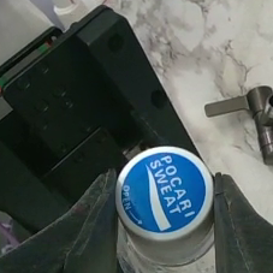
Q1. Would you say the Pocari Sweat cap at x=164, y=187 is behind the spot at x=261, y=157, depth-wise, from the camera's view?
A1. No.

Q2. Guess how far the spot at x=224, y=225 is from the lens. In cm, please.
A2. About 10.0 centimeters.

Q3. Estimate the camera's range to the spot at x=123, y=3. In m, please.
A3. About 0.720 meters.

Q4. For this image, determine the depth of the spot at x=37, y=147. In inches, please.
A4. About 8.8 inches.

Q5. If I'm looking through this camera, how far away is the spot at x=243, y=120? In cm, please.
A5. About 53.5 centimeters.

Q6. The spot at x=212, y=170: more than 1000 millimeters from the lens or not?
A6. No.

